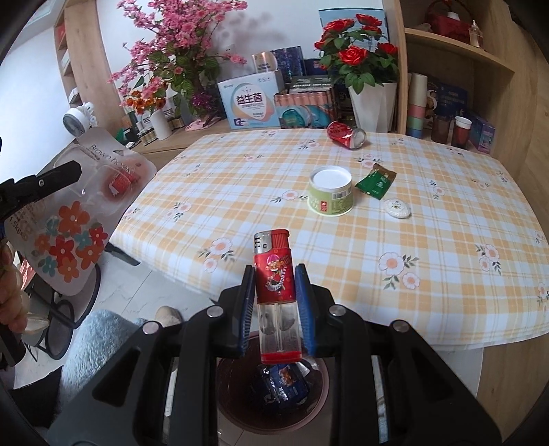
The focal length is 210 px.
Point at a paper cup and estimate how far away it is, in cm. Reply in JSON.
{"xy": [330, 186], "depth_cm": 32.6}
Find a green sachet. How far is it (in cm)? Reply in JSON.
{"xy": [378, 182], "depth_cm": 37.4}
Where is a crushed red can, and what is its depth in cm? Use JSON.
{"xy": [353, 138], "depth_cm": 47.5}
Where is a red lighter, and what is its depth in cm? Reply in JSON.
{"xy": [277, 305], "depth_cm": 11.6}
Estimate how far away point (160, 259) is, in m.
0.36
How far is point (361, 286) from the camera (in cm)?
24.9
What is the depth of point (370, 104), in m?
0.54
